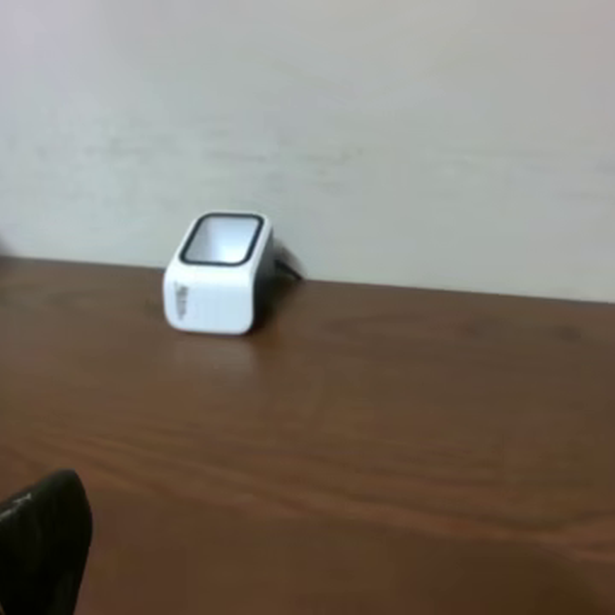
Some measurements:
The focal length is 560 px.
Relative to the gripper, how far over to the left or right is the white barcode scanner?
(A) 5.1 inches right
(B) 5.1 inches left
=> B
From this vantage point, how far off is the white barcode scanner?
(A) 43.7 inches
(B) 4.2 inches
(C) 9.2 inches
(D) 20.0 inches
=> D
